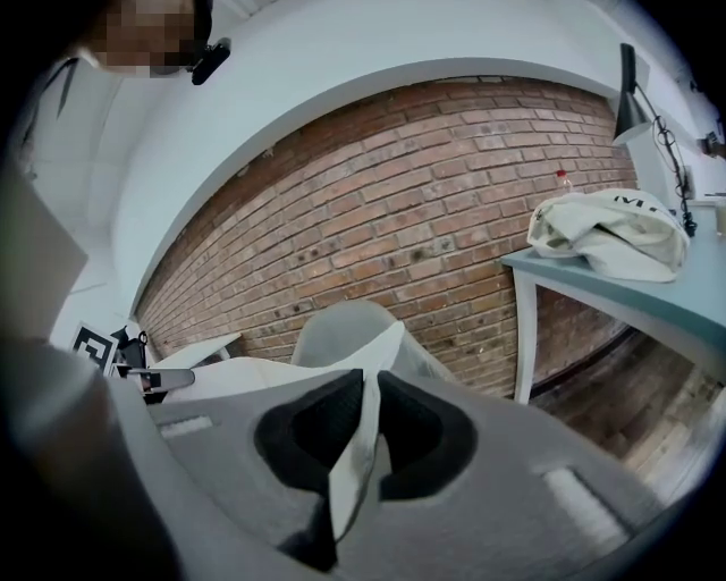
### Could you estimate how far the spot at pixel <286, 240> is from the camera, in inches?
24.2 in

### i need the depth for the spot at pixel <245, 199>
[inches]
23.9 in

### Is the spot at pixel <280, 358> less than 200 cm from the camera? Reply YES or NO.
YES

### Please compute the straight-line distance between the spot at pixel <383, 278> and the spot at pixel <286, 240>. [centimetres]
40.1 cm

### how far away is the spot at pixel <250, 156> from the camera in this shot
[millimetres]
491 mm

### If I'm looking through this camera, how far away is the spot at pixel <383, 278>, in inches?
22.9 in

